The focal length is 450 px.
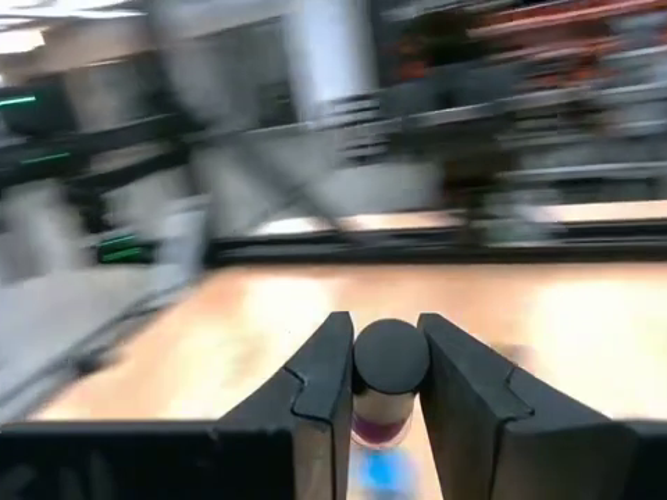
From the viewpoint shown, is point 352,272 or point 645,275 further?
point 352,272

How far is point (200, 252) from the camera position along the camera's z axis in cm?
63.7

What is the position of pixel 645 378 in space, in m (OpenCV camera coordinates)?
(0.227, 0.093, 0.326)

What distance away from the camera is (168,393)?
0.413m

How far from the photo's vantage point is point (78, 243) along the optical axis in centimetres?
78.8

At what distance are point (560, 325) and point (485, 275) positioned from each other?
126 mm

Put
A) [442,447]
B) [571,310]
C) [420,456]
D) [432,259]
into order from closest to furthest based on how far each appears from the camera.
[442,447]
[420,456]
[571,310]
[432,259]

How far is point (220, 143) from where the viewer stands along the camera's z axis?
60.0 cm

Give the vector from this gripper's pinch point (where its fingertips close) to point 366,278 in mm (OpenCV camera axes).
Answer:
(30, 16, 459)

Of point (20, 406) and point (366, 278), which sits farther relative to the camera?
point (366, 278)

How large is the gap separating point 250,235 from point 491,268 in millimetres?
342

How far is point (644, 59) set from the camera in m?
1.550

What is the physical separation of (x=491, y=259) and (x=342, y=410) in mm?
510

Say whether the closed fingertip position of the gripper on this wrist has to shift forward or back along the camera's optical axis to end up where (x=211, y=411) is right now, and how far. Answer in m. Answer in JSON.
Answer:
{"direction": "forward", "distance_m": 0.269}

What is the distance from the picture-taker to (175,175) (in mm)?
603

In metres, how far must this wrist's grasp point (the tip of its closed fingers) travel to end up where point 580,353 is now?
0.326

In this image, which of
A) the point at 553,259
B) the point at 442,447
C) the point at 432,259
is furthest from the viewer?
the point at 432,259

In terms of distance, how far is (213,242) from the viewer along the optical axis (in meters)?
0.645

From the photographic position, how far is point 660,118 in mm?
1594

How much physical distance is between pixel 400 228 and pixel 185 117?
1.070ft

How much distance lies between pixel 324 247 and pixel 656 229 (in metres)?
0.398

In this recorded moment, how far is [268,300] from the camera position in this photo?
0.560 metres

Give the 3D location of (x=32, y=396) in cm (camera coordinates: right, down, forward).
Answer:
(-30.0, 14.6, 45.1)

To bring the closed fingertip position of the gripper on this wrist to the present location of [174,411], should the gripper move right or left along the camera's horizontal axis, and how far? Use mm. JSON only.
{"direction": "left", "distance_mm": 146}

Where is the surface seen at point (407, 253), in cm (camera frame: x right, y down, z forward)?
(9.4, 0.4, 57.7)

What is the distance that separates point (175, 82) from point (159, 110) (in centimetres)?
4.1
